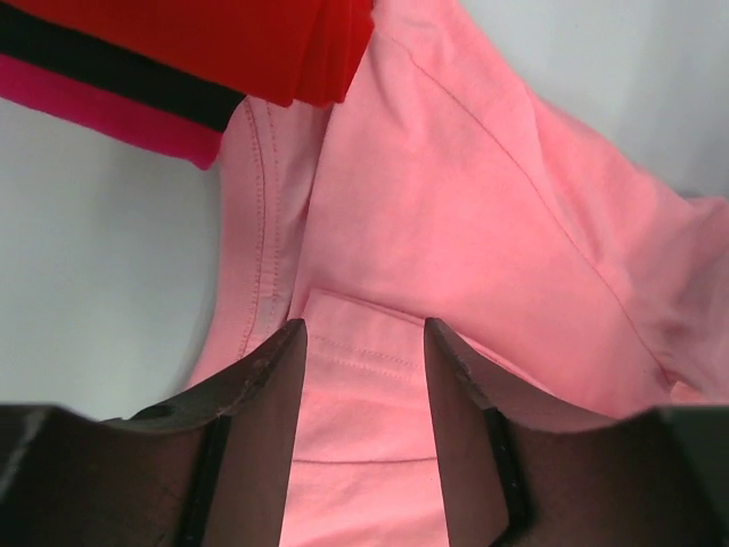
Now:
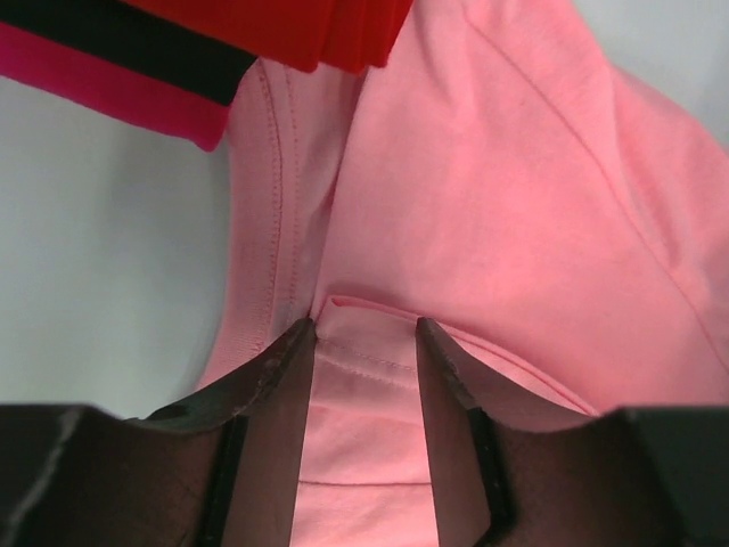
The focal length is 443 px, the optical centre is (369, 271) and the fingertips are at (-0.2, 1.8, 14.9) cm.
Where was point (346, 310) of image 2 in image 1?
[323, 305]
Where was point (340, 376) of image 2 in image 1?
[318, 364]
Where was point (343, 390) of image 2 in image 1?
[321, 376]
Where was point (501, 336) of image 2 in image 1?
[458, 328]
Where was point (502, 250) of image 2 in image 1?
[454, 251]
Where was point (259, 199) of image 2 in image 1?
[245, 212]
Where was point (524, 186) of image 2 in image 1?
[469, 196]
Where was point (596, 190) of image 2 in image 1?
[528, 199]
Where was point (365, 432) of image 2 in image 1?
[340, 413]
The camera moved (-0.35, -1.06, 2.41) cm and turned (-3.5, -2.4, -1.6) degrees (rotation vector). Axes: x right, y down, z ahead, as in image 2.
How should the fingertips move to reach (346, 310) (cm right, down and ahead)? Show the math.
In image 1: (323, 305)
Lens distortion: small
Corrected for the turn = (323, 305) rotated by (3.5, 2.4, 1.6) degrees = (341, 277)
Shift in y = 277 - 310 = -33 px
Pixels from centre = 277 - 271 = 6 px
Depth = (focal length · move down - pixels from centre · move ahead) / shift = (443 · (-1.06) - 6 · 2.41) / (-33) = (-469.58 - 14.46) / (-33) = -484.04 / (-33) = 14.7 cm
Right of the camera = (x - centre x) · depth / focal length = (346 - 369) · 14.7 / 443 = -0.8 cm
Down from the camera = (y - centre y) · depth / focal length = (310 - 271) · 14.7 / 443 = 1.3 cm
Offset = (right, down, depth) - fingertips = (-0.8, 1.3, 14.7) - (-0.2, 1.8, 14.9) = (-0.6, -0.5, -0.2) cm
Between the fingers? yes
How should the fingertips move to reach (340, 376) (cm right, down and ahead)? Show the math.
In image 1: (318, 364)
Lens distortion: small
Corrected for the turn = (318, 364) rotated by (3.5, 2.4, 1.6) degrees = (335, 335)
Shift in y = 335 - 376 = -41 px
Pixels from centre = 335 - 271 = 64 px
Depth = (focal length · move down - pixels from centre · move ahead) / shift = (443 · (-1.06) - 64 · 2.41) / (-41) = (-469.58 - 154.24) / (-41) = -623.82 / (-41) = 15.2 cm
Right of the camera = (x - centre x) · depth / focal length = (340 - 369) · 15.2 / 443 = -1.0 cm
Down from the camera = (y - centre y) · depth / focal length = (376 - 271) · 15.2 / 443 = 3.6 cm
Offset = (right, down, depth) - fingertips = (-1.0, 3.6, 15.2) - (-0.2, 1.8, 14.9) = (-0.8, 1.8, 0.3) cm
Between the fingers? maybe
